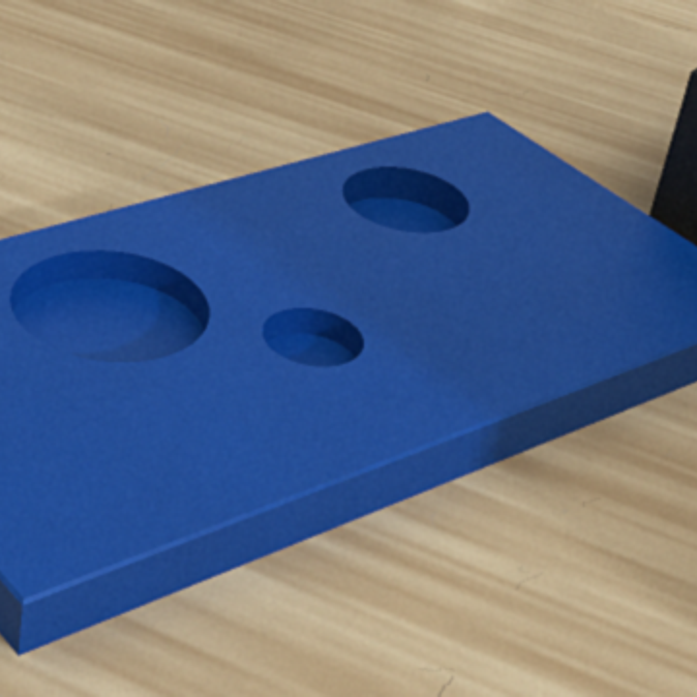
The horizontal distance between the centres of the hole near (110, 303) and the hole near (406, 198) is 6.4 centimeters.
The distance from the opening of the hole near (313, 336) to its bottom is 0.5 centimeters.
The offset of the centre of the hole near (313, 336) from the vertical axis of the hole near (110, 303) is 3.1 centimeters.
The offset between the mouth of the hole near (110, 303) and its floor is 0.5 centimeters.
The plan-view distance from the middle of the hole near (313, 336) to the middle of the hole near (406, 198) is 4.8 centimeters.
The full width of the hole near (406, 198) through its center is 2.2 centimeters.
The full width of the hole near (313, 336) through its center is 1.6 centimeters.
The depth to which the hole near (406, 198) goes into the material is 0.6 centimeters.
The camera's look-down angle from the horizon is 34°.
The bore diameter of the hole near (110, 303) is 3.0 centimeters.
